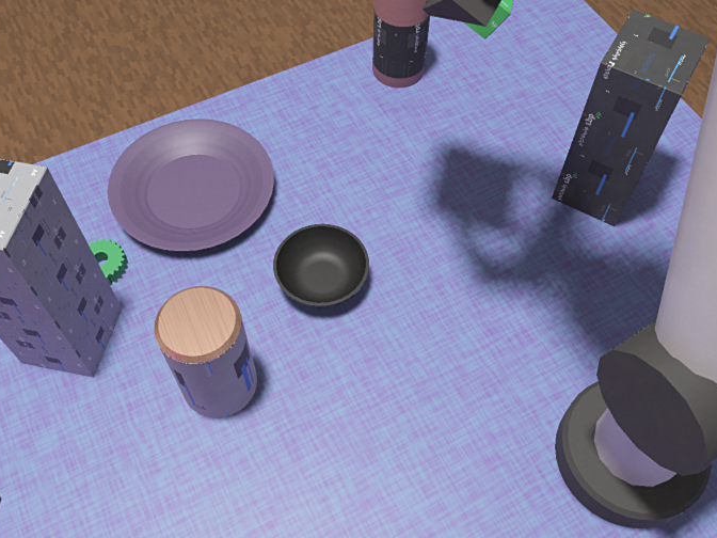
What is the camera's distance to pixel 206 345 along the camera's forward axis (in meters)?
0.586

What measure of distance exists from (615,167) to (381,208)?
0.752 ft

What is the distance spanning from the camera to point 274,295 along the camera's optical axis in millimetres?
748

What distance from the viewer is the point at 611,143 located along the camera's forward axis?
2.320 ft

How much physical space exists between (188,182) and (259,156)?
0.256 feet

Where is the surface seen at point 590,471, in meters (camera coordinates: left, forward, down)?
(-0.185, 0.627, 0.161)

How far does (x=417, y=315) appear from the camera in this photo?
2.420 ft

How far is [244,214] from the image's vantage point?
781 millimetres

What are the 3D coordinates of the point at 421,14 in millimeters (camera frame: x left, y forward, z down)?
(-65, 806, -261)

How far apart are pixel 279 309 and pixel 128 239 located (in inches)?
6.73

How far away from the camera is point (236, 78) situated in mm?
1892

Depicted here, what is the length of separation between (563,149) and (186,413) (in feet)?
1.557

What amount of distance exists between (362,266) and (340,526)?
236mm

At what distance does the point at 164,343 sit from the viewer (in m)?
0.587

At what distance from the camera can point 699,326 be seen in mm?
443

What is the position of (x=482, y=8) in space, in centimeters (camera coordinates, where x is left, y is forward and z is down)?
(-6.9, 43.9, -14.6)

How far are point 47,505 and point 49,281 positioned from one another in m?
0.193

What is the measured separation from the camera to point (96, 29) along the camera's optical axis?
1.976m
